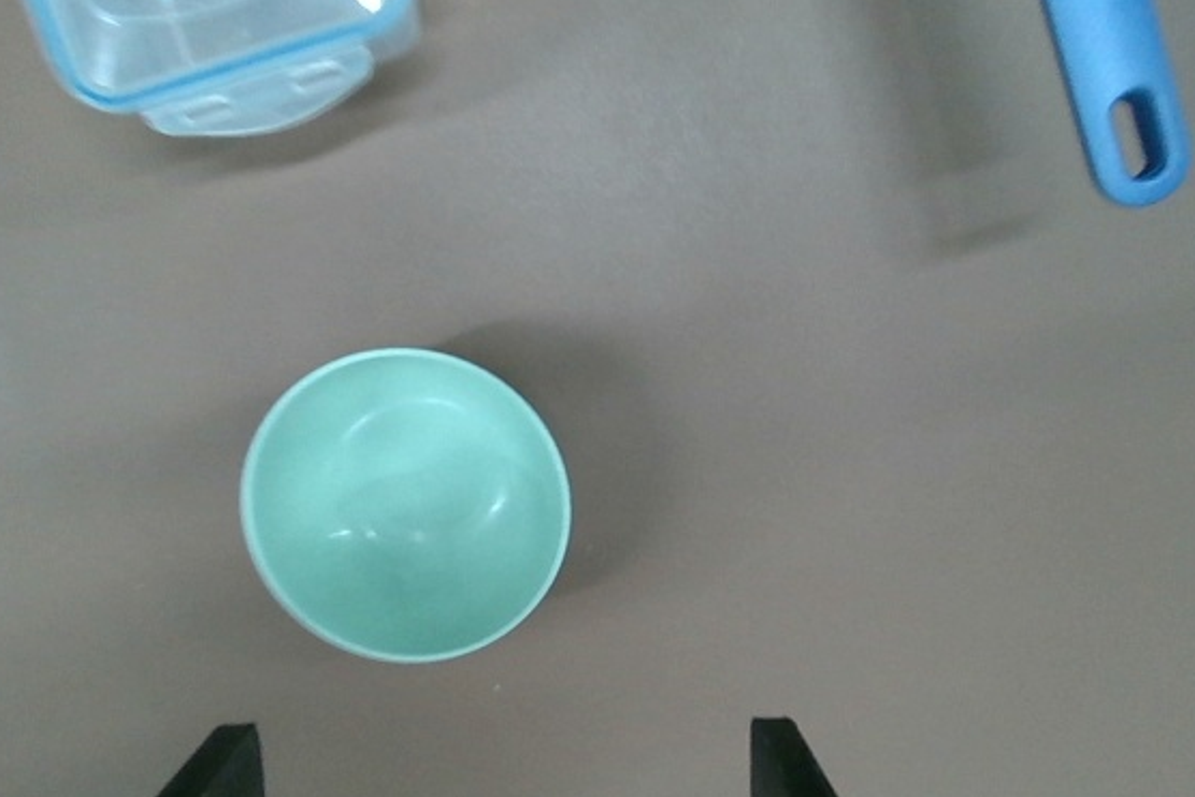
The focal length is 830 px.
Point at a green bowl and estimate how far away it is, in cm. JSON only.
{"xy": [407, 493], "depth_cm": 38.2}
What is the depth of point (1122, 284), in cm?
36.2
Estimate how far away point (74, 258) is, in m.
0.359
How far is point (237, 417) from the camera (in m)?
0.376
